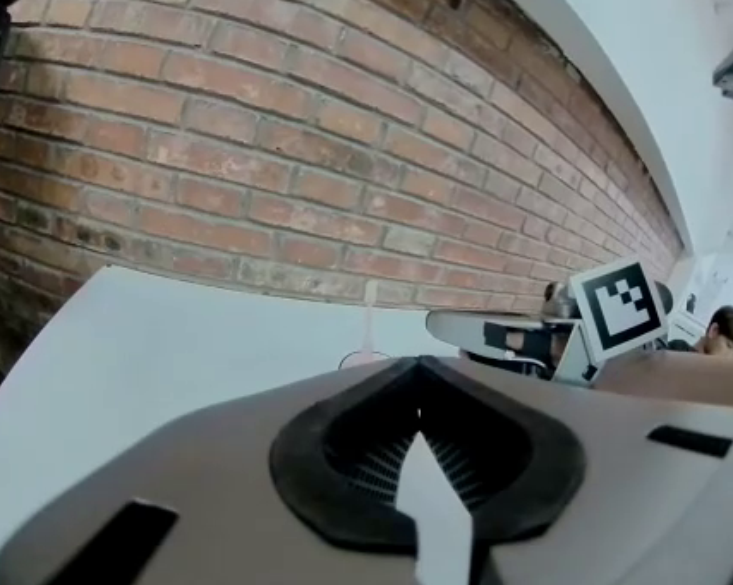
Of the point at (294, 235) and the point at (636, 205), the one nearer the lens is the point at (294, 235).
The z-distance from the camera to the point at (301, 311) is 19.1 inches.
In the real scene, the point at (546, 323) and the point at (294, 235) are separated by 15.6 inches, point to point.
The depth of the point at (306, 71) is 11.9 inches.
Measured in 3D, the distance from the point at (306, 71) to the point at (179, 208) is 11.4 inches.
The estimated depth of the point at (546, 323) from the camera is 6.3 inches.
